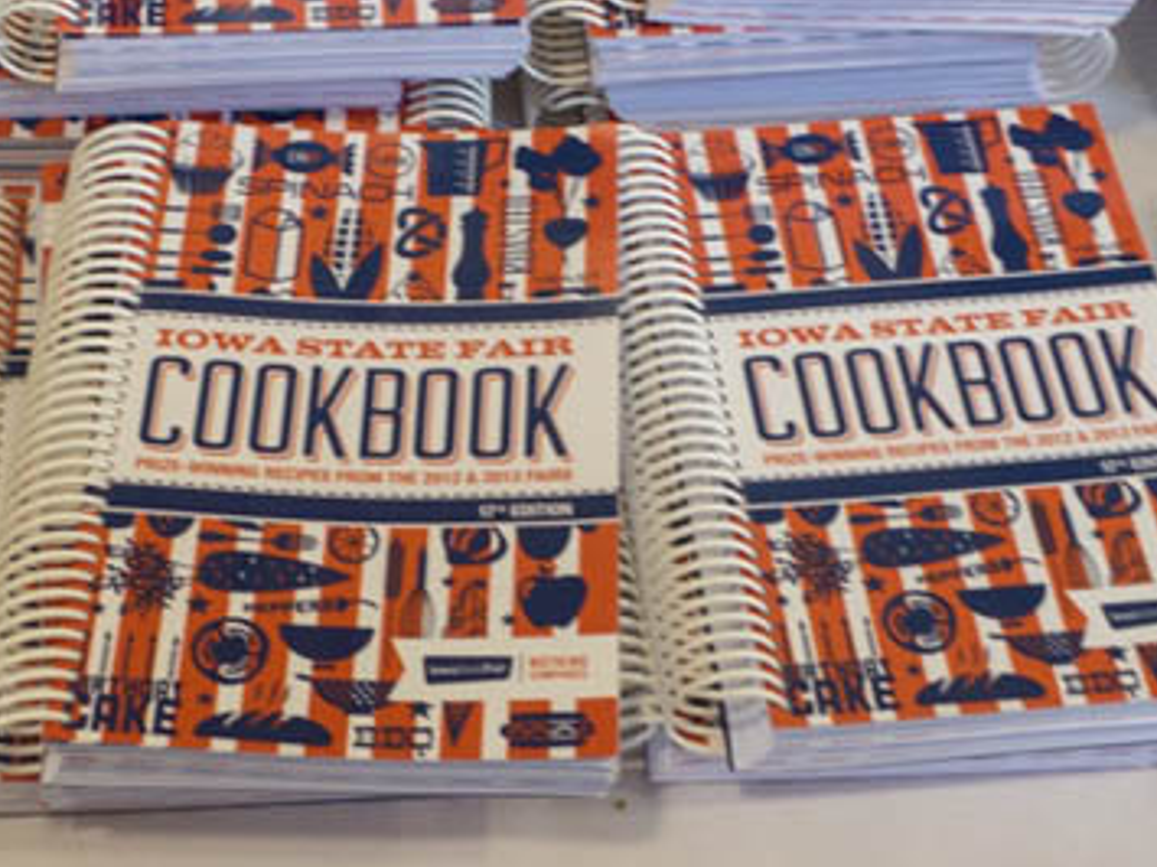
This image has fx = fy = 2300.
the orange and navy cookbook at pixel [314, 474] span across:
161 mm
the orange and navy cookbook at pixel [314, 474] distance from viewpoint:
577 mm
